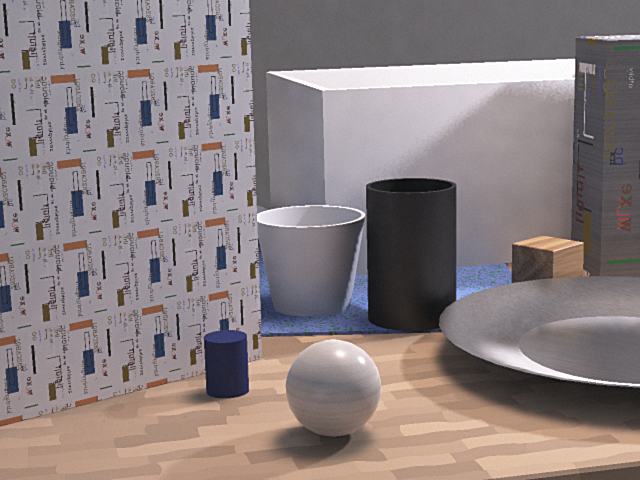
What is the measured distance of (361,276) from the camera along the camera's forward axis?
103.7cm

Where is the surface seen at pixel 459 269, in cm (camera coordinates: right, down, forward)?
(12.9, 2.7, 105.3)

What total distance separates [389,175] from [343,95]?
0.09 meters

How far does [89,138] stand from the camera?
0.71m

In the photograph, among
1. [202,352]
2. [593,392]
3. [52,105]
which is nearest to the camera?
[52,105]

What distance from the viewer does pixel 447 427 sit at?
0.68m

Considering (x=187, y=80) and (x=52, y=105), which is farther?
(x=187, y=80)

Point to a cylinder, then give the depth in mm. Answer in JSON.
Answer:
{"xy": [226, 364], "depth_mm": 737}

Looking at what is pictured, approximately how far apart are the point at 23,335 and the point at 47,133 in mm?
126

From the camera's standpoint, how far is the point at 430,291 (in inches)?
33.98

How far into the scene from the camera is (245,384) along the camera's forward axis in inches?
29.44

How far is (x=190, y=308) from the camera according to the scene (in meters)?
0.78

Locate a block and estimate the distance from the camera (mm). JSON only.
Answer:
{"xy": [546, 259], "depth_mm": 938}

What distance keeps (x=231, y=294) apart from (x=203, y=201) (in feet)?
0.23

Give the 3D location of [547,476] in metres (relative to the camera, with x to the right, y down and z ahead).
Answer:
(0.123, 0.128, 0.616)

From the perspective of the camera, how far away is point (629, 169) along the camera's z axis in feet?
3.23

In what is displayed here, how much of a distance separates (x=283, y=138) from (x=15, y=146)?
521 mm

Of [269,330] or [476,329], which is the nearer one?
[476,329]

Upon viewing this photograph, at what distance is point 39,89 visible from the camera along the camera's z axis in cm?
68.4
